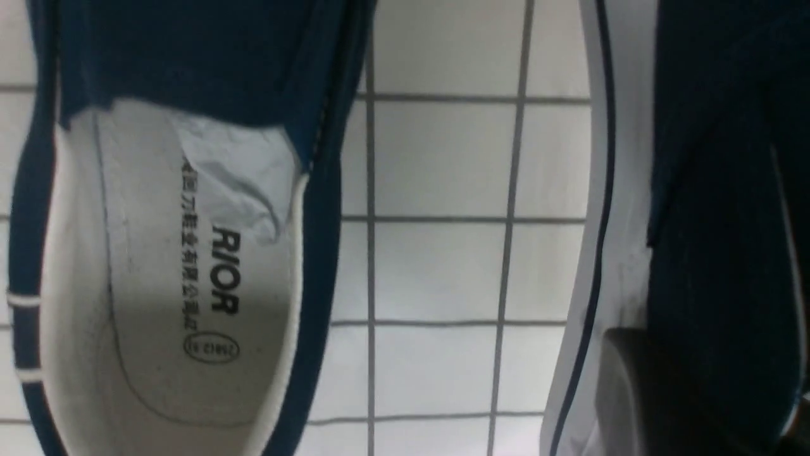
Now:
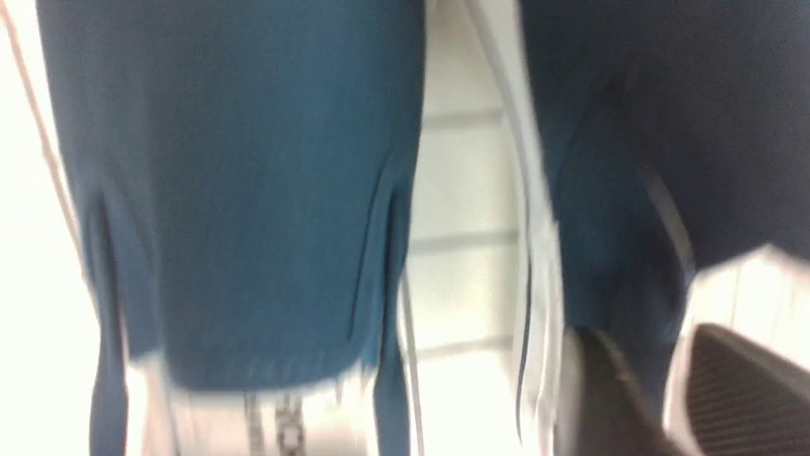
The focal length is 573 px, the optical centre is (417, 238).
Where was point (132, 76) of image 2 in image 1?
out of view
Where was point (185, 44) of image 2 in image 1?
out of view
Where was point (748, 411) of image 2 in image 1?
on the gripper
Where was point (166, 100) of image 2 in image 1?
out of view
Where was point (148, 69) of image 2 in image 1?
out of view
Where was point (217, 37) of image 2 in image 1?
out of view
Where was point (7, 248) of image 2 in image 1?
out of view
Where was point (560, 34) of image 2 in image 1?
out of view
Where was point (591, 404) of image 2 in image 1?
on the gripper
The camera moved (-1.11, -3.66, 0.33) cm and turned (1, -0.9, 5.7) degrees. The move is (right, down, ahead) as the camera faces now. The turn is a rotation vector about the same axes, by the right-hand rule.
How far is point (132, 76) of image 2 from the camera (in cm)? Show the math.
In image 1: out of view, so can't triangulate
Depth by eye ≈ 15.5 cm
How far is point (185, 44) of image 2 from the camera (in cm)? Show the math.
In image 1: out of view, so can't triangulate
Depth by eye ≈ 15.2 cm
